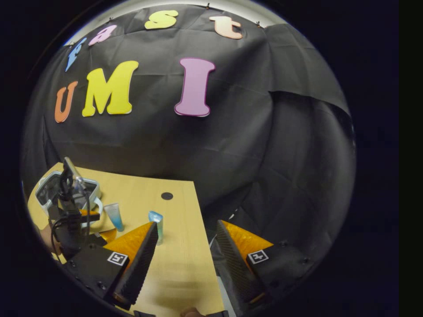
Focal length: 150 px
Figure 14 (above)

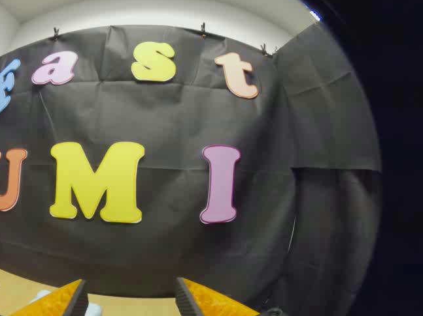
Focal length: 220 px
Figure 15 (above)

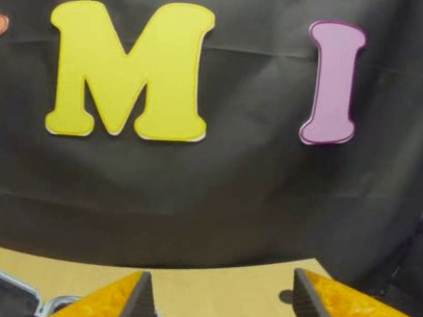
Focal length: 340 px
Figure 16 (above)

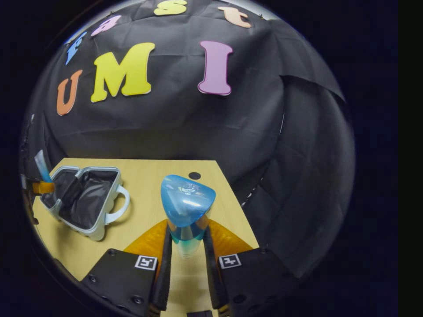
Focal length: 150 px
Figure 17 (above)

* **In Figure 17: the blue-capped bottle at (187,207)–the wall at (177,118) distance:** 66 centimetres
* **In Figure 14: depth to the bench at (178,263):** 31 centimetres
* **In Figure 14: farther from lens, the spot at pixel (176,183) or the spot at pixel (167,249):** The spot at pixel (176,183)
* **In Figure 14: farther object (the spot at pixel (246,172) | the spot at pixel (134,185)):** The spot at pixel (246,172)
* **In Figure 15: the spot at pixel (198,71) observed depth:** 88 centimetres
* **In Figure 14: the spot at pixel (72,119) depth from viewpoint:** 51 centimetres
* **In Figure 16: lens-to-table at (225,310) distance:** 68 centimetres
